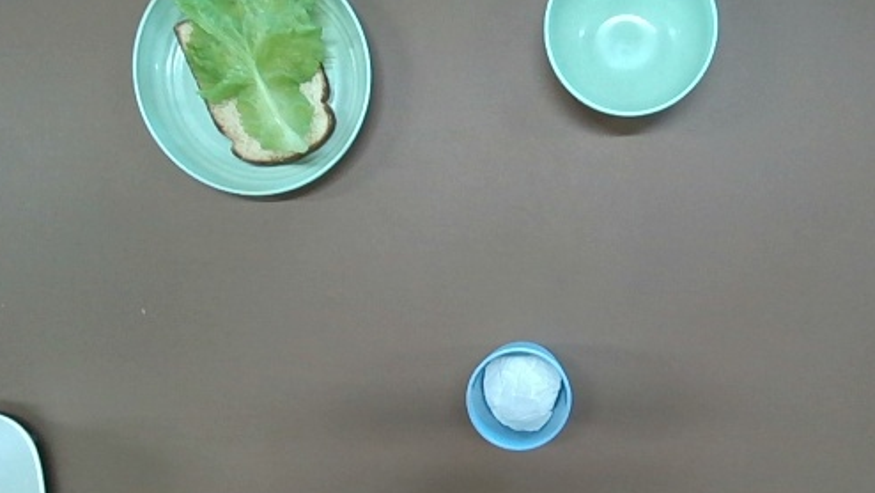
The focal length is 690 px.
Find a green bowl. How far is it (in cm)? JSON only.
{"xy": [629, 9], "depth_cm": 56.6}
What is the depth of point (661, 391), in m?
0.617
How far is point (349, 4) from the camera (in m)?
0.583
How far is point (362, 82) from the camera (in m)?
0.573
